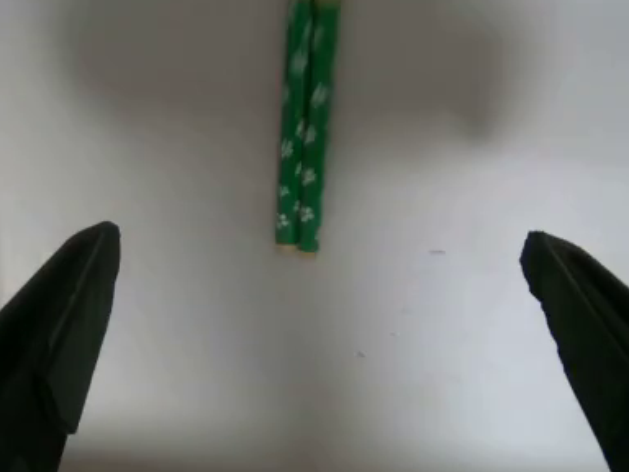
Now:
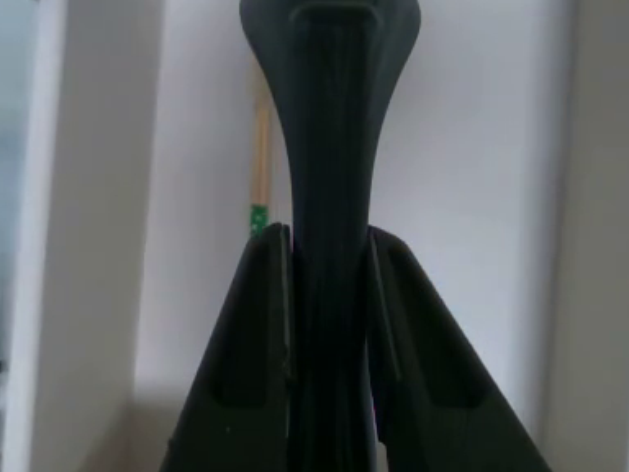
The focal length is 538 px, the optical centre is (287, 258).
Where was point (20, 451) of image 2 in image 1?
out of view
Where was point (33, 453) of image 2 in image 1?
out of view
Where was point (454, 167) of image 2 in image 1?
out of view
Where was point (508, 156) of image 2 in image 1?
out of view
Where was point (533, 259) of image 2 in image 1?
out of view
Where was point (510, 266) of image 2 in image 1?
out of view
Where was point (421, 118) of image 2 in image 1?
out of view
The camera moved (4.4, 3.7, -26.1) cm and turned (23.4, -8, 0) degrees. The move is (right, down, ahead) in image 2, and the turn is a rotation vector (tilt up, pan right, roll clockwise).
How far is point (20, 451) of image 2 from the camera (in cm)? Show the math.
Match in image 1: out of view, so can't triangulate
Depth ≈ 32.0 cm
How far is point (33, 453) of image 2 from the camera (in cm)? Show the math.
Match in image 1: out of view, so can't triangulate
Depth ≈ 32.4 cm
